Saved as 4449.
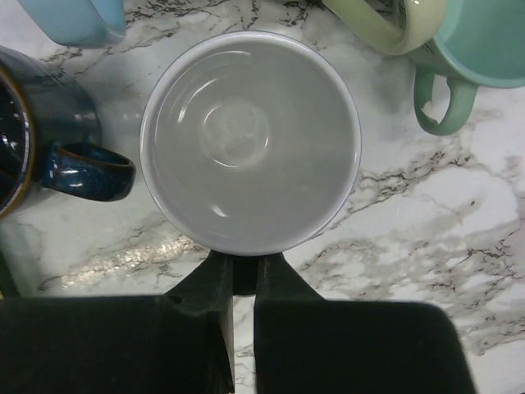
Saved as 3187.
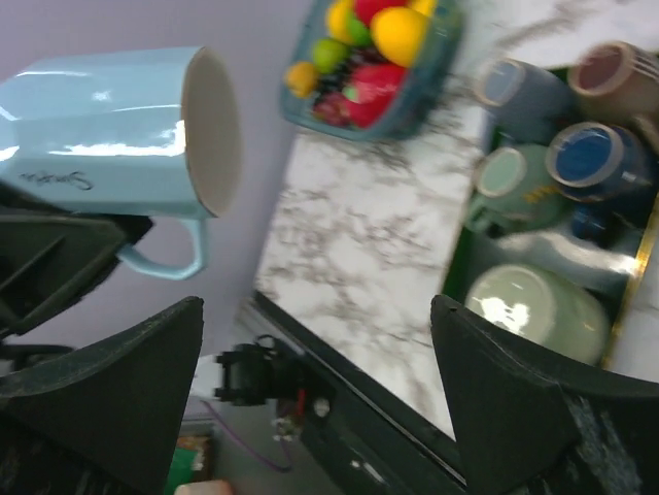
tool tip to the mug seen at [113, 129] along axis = 0.065 m
